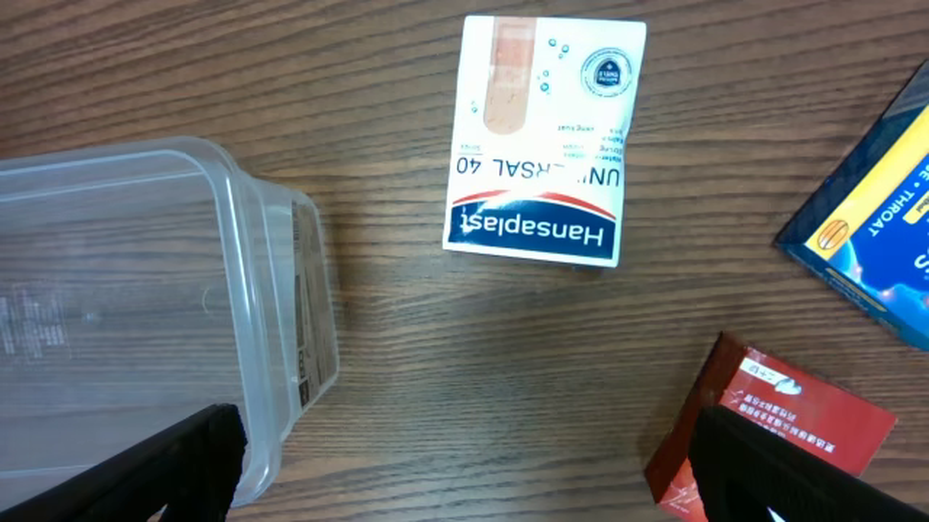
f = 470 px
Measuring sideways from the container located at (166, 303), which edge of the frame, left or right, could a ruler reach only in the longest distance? right
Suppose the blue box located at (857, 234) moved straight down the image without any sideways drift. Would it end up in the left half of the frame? no
